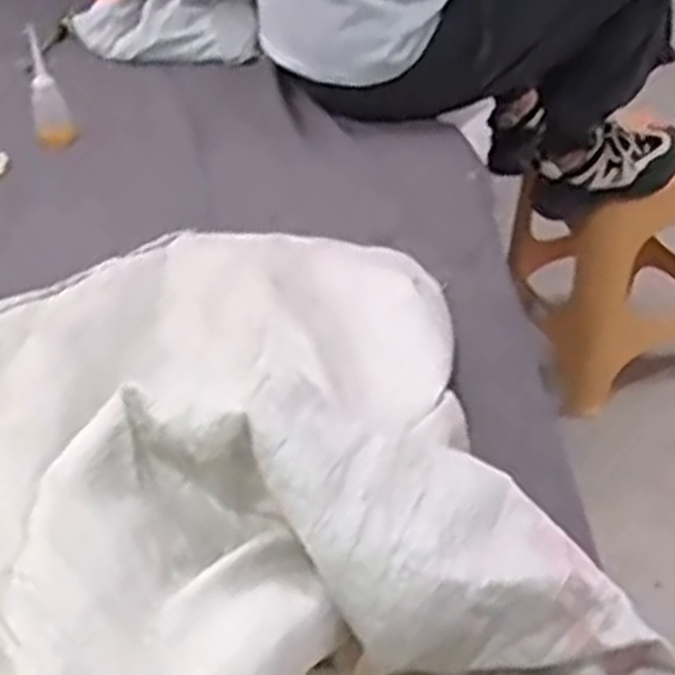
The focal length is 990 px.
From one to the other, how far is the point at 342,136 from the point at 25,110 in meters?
0.50

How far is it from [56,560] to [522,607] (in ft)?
0.89

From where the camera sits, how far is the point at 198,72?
1.68m

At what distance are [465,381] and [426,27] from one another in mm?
530

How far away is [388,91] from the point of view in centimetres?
141.4

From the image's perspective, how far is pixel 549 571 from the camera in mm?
603

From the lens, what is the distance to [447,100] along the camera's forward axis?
55.49 inches

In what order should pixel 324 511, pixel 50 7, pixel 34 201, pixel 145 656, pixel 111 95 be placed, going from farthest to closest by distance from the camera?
pixel 50 7 → pixel 111 95 → pixel 34 201 → pixel 324 511 → pixel 145 656

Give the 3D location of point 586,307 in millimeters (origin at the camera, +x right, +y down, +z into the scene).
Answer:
(513, -63, 2034)

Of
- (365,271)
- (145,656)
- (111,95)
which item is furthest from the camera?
(111,95)

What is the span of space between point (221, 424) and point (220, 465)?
3.2cm

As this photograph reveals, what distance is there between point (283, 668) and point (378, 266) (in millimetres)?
482

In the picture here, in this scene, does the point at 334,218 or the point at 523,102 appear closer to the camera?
the point at 334,218

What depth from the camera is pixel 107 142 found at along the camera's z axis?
58.76 inches

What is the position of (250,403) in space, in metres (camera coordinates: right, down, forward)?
(-0.051, 0.038, 0.576)

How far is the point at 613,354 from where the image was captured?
2.10 metres

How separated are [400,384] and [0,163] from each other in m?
0.85

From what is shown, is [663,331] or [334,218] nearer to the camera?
[334,218]

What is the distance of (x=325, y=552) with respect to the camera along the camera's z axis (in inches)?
21.90

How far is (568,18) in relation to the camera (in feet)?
4.90

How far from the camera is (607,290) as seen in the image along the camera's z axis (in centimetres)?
199.5

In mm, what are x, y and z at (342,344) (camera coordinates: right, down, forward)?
(4, 6, 813)

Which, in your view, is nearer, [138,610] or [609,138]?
[138,610]
